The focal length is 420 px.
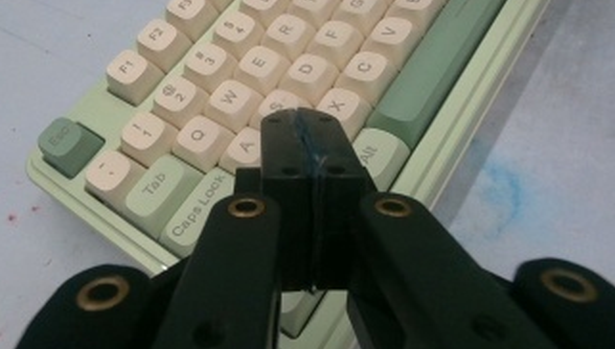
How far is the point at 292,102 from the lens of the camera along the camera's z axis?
14.9cm

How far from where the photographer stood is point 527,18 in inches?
6.38

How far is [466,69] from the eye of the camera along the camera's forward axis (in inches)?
5.95

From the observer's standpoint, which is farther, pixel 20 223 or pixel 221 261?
pixel 20 223

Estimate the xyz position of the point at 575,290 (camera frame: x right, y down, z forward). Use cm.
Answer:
(4.0, 1.7, 6.5)

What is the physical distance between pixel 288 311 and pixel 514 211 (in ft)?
0.281

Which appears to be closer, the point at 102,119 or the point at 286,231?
the point at 286,231

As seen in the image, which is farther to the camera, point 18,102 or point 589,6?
point 18,102

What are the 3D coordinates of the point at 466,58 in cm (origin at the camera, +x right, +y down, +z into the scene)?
(5.7, -4.2, 15.4)

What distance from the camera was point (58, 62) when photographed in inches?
9.18

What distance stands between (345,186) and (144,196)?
0.267ft

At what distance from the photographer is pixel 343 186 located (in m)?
0.085

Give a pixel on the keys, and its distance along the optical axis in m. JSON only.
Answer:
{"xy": [328, 29], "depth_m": 0.162}

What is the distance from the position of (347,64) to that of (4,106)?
0.650ft

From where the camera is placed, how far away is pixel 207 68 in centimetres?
15.8

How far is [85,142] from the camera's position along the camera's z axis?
0.150 meters

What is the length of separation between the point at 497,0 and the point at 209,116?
11.7 cm

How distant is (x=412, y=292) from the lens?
0.060m
